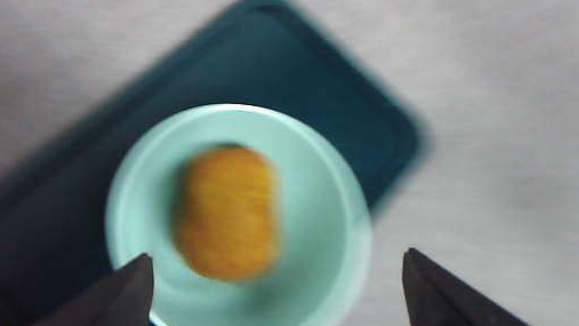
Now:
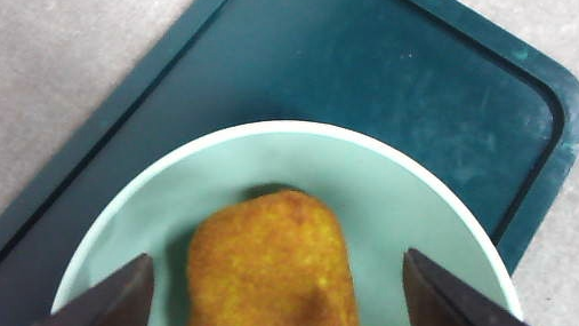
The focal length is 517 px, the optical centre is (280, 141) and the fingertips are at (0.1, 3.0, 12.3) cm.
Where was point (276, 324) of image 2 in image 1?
[233, 213]
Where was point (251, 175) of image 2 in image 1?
[225, 136]
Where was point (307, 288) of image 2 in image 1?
[251, 198]
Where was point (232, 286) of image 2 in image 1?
[211, 191]
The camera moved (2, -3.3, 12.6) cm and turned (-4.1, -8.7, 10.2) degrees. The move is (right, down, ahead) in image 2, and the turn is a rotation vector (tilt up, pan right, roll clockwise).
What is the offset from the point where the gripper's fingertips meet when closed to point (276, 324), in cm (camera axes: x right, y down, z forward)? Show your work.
Same point in image 1: (233, 213)
Lens distortion: small
Corrected for the turn = (233, 213) rotated by (4.1, 8.7, -10.2) degrees = (321, 176)
Parallax in y = 176 − 324 = -148 px
Pixels from centre = 176 − 141 = 35 px
Depth = (focal length × move down − pixels from centre × move ahead) ÷ parallax = (517 × (-3.3) − 35 × 12.6) ÷ (-148) = (-1706.1 − 441) ÷ (-148) = -2147.1 ÷ (-148) = 14.5 cm
Right of the camera = (x − centre x) × depth ÷ focal length = (276 − 280) × 14.5 ÷ 517 = -0.1 cm
Down from the camera = (y − centre y) × depth ÷ focal length = (324 − 141) × 14.5 ÷ 517 = 5.1 cm
Offset = (right, down, depth) − fingertips = (-0.1, 5.1, 14.5) − (0.1, 3.0, 12.3) = (-0.2, 2.1, 2.2) cm
Between the fingers? no
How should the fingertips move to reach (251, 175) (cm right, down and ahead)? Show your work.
Same point in image 1: (225, 136)
Lens distortion: small
Corrected for the turn = (225, 136) rotated by (4.1, 8.7, -10.2) degrees = (300, 102)
Parallax in y = 102 − 175 = -73 px
Pixels from centre = 102 − 141 = -39 px
Depth = (focal length × move down − pixels from centre × move ahead) ÷ parallax = (517 × (-3.3) − (-39) × 12.6) ÷ (-73) = (-1706.1 − (-491.4)) ÷ (-73) = -1214.7 ÷ (-73) = 16.6 cm
Right of the camera = (x − centre x) × depth ÷ focal length = (251 − 280) × 16.6 ÷ 517 = -0.9 cm
Down from the camera = (y − centre y) × depth ÷ focal length = (175 − 141) × 16.6 ÷ 517 = 1.1 cm
Offset = (right, down, depth) − fingertips = (-0.9, 1.1, 16.6) − (0.1, 3.0, 12.3) = (-1.0, -1.9, 4.3) cm
Between the fingers? no
